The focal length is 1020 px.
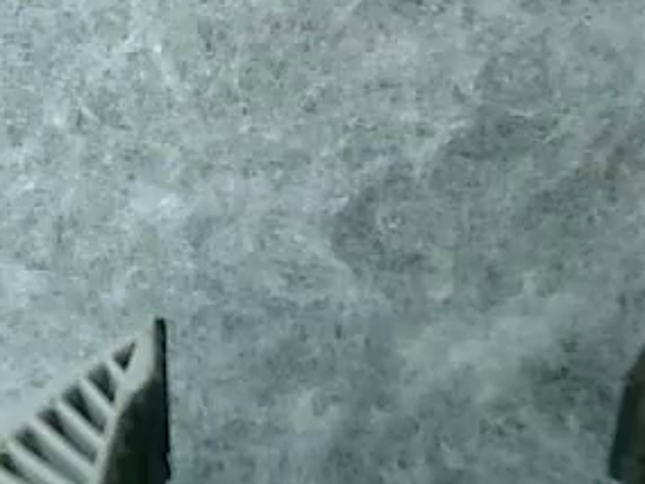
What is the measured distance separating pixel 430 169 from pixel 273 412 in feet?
0.153

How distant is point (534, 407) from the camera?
156mm

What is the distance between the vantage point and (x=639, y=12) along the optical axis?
17.5cm

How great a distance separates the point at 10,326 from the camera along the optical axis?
0.159m

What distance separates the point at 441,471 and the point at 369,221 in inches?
1.58

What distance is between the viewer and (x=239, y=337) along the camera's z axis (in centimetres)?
15.9

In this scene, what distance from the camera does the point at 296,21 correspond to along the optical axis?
0.571ft

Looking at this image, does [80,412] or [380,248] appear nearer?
[80,412]

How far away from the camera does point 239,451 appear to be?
0.505 feet

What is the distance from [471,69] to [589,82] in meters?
0.020

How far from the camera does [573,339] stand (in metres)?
0.159

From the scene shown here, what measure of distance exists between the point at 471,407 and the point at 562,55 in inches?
2.43

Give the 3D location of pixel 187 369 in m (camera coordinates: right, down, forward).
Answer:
(-0.021, 0.020, 0.157)

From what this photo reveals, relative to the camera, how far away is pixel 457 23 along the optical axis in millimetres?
174

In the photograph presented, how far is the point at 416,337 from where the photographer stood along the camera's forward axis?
0.521 feet

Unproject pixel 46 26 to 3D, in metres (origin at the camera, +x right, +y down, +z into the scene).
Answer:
(-0.047, -0.037, 0.173)

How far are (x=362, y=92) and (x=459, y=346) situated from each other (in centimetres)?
4.5

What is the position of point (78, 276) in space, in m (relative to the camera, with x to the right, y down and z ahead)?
(-0.039, 0.005, 0.161)

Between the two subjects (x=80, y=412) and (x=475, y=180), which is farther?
(x=475, y=180)

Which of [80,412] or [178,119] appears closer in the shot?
[80,412]
